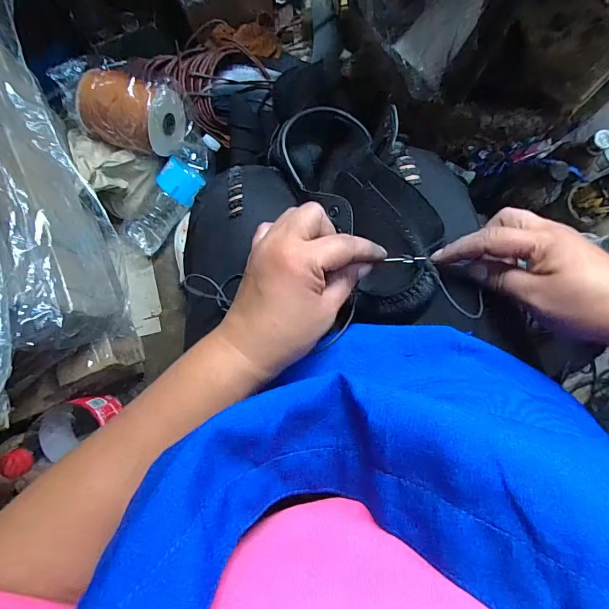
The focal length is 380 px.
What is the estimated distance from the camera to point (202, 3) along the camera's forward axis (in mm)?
705

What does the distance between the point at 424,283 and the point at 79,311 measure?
0.41m

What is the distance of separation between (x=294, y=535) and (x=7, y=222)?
401mm

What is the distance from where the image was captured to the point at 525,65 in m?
0.45

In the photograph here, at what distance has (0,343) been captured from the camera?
33.3 cm

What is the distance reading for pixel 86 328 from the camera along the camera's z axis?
1.652 ft

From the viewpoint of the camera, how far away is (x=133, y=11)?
0.70m

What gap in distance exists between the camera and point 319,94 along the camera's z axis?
679mm

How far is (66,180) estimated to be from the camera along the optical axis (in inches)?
22.19

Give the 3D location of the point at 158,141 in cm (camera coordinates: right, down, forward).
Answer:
(-23.9, -26.7, 63.1)

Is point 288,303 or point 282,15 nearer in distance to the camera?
point 288,303

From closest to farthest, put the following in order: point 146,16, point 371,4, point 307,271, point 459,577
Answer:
point 459,577 → point 307,271 → point 371,4 → point 146,16

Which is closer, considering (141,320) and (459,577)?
(459,577)

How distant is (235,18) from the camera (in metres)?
0.74

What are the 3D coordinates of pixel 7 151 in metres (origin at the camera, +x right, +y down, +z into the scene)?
(-0.353, -0.183, 0.458)

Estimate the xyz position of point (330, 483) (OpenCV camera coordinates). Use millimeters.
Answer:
(12, 81, 174)

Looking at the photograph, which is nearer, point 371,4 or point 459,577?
point 459,577

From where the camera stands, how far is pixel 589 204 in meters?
0.62

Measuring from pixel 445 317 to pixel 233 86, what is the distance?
24.76 inches

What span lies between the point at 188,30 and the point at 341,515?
856mm

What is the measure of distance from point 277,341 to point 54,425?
499 mm

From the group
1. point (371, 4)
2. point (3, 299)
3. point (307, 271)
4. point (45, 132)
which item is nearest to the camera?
point (307, 271)

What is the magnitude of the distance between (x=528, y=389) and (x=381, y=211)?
0.562 ft
